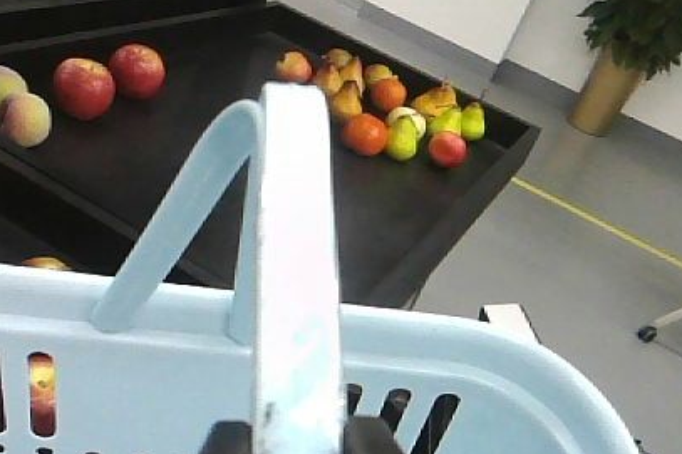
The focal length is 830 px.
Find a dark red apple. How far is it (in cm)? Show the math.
Pixel: (136, 66)
Edges: (137, 44), (137, 98)
Apparent span = 98 - 44 = 54 px
Physical span ≈ 9.2 cm
Distance = focal length * physical span / apparent span = 830 * 9.2 / 54 = 141.4 cm
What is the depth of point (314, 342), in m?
0.120
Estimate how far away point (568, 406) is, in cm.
24.2
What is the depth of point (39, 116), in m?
1.128
